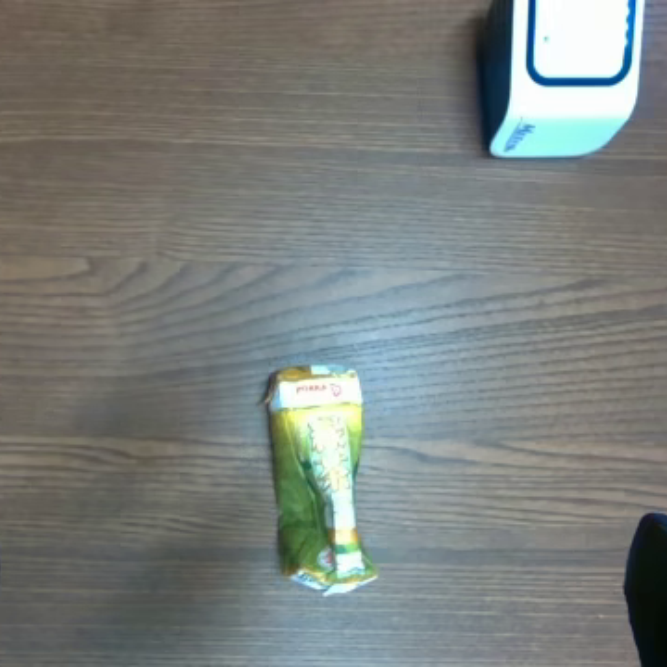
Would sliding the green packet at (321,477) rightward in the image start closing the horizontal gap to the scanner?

Yes.

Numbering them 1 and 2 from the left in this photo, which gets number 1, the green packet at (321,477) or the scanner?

The green packet.

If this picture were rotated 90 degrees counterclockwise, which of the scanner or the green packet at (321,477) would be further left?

The scanner.

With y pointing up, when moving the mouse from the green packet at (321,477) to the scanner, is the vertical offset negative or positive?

Positive.

